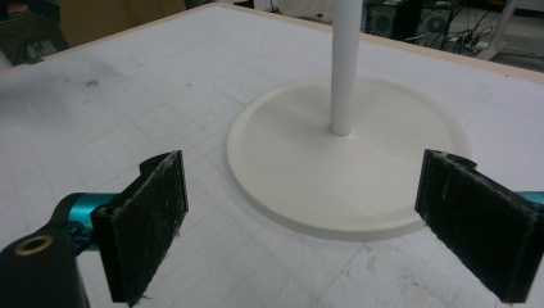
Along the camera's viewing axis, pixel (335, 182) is 0.208 m out.
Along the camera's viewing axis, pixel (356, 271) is 0.171 m out.
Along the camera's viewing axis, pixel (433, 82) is 0.317 m out.
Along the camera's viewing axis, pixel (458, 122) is 0.243 m out.
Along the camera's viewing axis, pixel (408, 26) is 1.565 m out.
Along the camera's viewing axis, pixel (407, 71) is 0.342 m out.
